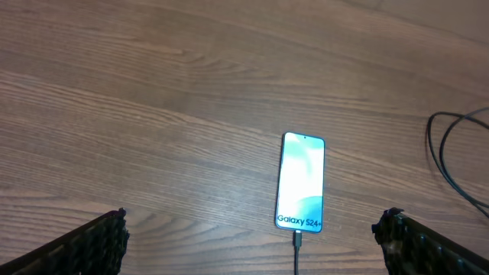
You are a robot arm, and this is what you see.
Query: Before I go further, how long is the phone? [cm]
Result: About 15 cm.
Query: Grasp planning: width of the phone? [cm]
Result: Looks like 8 cm.
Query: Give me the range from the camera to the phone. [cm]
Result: 41 cm or so.
